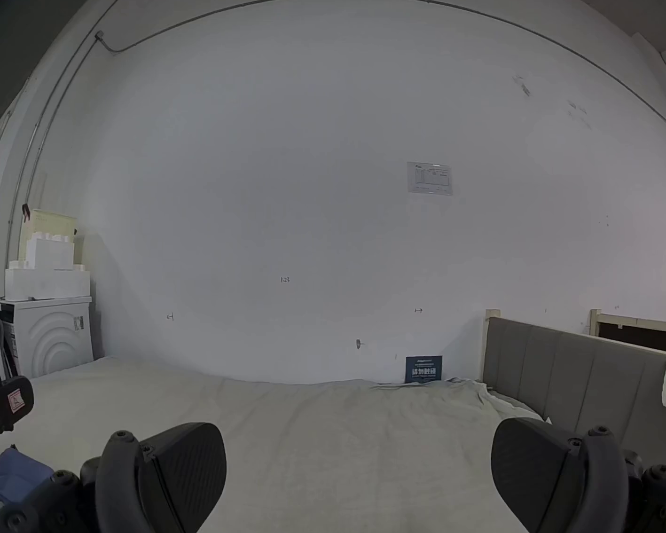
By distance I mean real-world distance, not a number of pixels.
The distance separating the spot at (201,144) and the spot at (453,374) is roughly 1.80 metres.
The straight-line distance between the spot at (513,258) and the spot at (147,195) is 2.05 metres.
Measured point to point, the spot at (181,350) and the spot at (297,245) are 0.82 metres apart.
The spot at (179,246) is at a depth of 1.27 metres.
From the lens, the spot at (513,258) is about 1.16 metres away.
